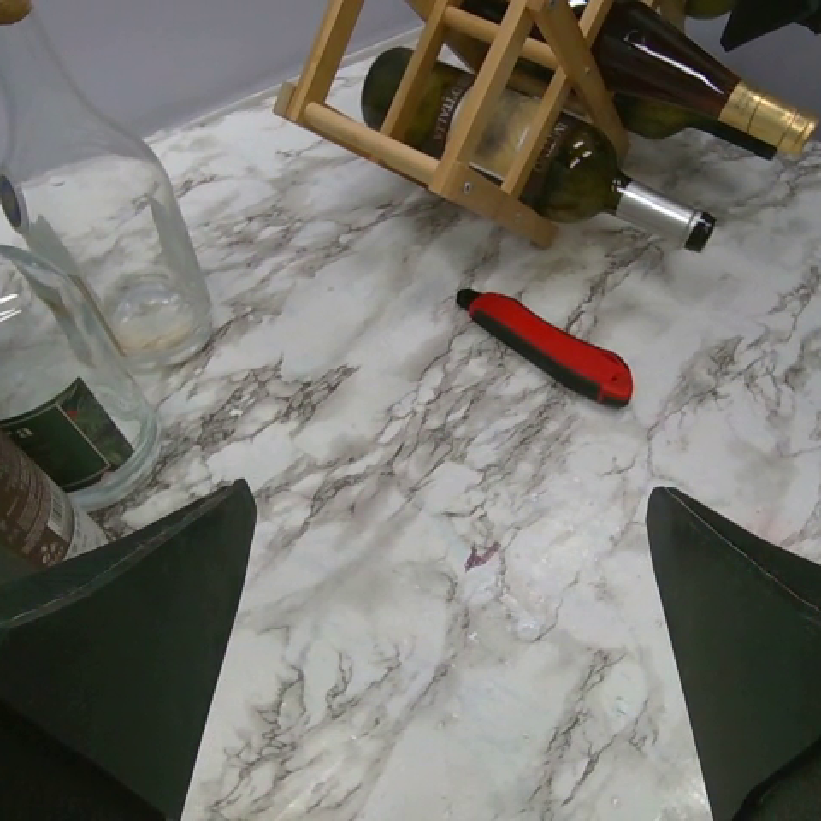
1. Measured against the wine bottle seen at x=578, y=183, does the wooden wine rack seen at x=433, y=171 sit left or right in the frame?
left
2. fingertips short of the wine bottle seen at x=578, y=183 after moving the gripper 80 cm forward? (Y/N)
N
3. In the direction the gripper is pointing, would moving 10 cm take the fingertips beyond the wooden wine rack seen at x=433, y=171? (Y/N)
N
